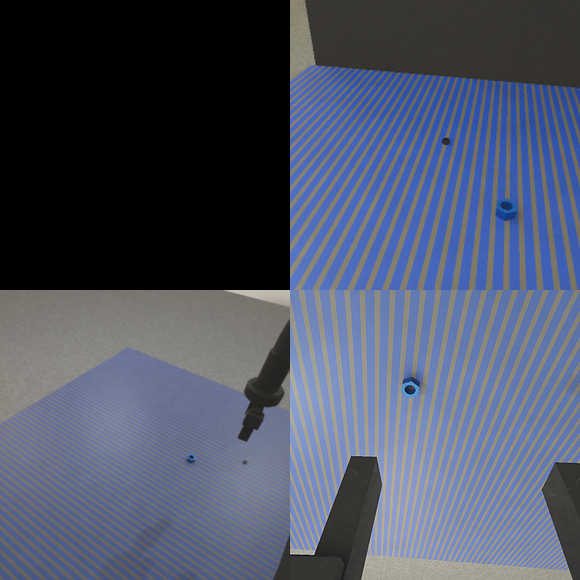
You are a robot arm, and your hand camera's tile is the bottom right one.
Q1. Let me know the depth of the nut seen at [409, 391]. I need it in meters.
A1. 0.391

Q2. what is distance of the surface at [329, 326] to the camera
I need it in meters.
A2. 0.334

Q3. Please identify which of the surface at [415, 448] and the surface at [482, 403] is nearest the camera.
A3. surface at [482, 403]

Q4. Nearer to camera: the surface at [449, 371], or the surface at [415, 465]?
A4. surface at [449, 371]

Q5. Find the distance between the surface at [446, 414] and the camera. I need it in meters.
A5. 0.427

